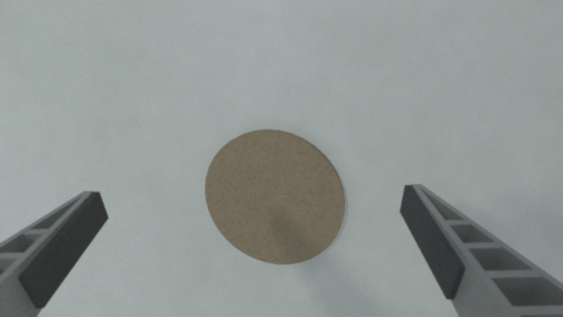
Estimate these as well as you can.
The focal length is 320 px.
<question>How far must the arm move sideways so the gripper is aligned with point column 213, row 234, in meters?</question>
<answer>0.035 meters left</answer>
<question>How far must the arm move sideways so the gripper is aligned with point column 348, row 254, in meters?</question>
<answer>0.050 meters right</answer>
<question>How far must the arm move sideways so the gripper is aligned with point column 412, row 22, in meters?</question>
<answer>0.070 meters right</answer>
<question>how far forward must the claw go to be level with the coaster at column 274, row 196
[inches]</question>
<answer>2.5 inches</answer>
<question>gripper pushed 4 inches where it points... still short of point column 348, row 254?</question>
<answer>no</answer>
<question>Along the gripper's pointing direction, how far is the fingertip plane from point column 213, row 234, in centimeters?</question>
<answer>7.3 centimeters</answer>
